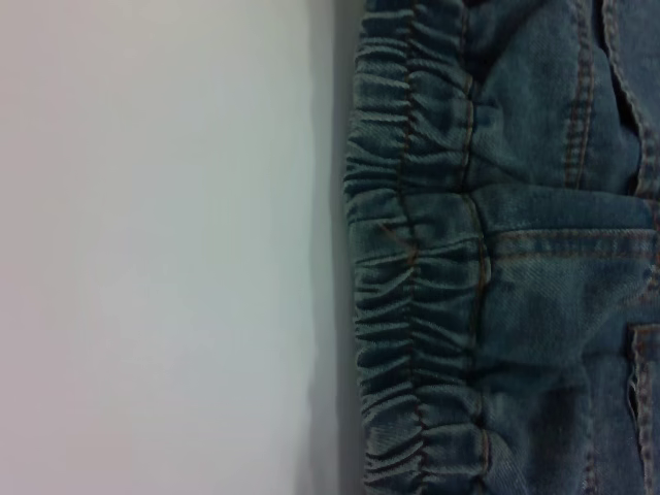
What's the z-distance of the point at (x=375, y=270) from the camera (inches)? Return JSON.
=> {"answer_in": 8.0}
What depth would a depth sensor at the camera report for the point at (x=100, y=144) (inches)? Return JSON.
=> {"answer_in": 6.7}
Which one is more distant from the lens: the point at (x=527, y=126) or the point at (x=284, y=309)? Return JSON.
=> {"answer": "point at (x=527, y=126)"}
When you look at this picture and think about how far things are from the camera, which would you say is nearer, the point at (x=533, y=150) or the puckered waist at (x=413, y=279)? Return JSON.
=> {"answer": "puckered waist at (x=413, y=279)"}
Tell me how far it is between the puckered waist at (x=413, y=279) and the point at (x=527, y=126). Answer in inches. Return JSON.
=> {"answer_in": 3.0}
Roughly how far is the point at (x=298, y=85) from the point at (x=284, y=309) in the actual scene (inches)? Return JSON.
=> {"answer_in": 2.9}
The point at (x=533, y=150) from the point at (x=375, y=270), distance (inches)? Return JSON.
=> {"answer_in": 3.2}
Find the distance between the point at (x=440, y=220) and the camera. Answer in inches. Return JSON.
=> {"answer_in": 8.2}
